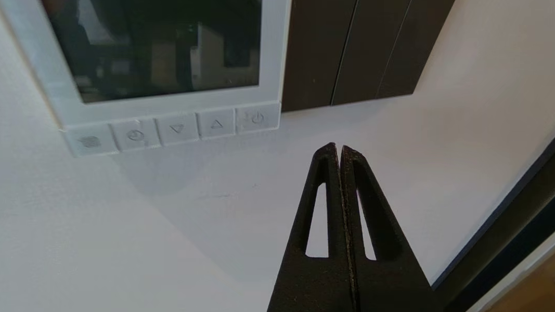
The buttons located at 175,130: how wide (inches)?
Somewhere near 0.6 in.
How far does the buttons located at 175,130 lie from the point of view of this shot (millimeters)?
Roughly 139 mm from the viewpoint.
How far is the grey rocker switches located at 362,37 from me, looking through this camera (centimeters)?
Estimated at 15.0 cm.
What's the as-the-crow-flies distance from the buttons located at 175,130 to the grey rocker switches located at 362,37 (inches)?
Estimated: 3.6 in.
